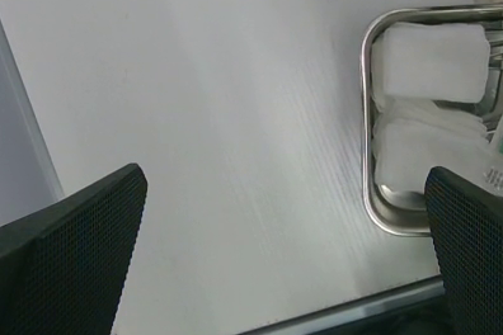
[INFO] gripper advance to level with the small rectangular shiny steel tray near (x=396, y=211): 97 mm
[INFO] left or right the small rectangular shiny steel tray near (x=396, y=211): right
